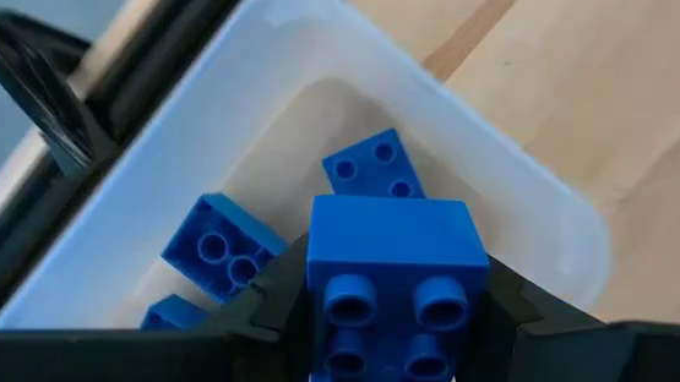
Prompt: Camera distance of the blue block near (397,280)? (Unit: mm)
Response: 73 mm

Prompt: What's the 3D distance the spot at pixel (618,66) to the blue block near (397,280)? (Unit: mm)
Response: 155 mm

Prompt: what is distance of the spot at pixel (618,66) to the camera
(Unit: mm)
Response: 163 mm

